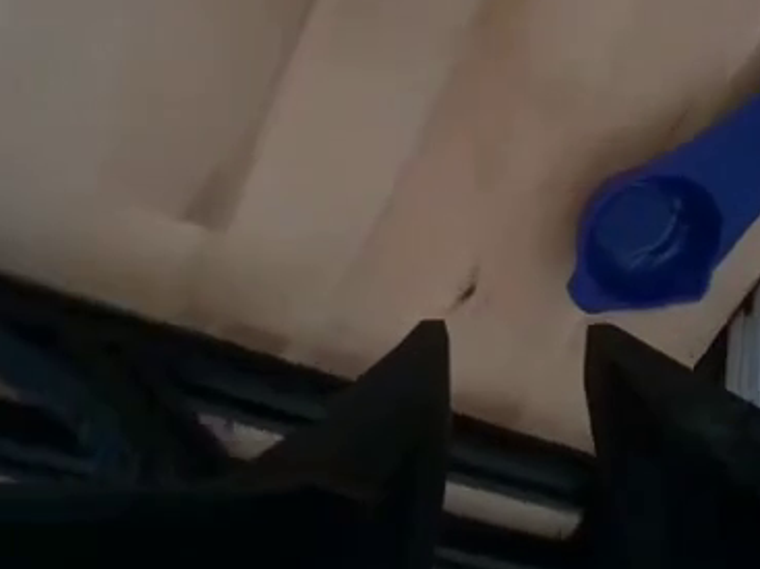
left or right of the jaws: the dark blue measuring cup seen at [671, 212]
right
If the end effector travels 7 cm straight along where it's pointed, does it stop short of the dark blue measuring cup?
yep
